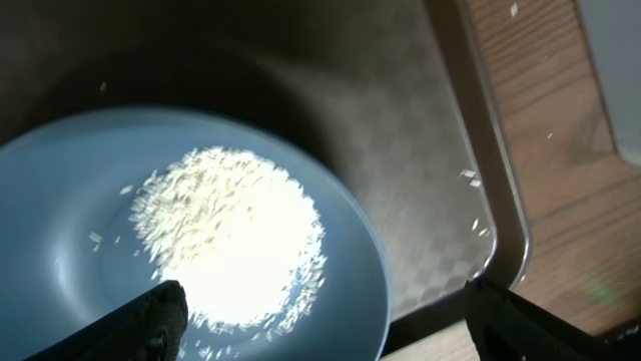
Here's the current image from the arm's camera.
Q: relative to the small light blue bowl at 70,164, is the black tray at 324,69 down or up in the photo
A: Up.
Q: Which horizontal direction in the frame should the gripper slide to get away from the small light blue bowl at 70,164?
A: Right.
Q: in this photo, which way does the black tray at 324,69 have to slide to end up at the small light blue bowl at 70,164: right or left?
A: Left.
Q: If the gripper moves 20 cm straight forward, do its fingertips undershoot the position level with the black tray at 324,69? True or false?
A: False.
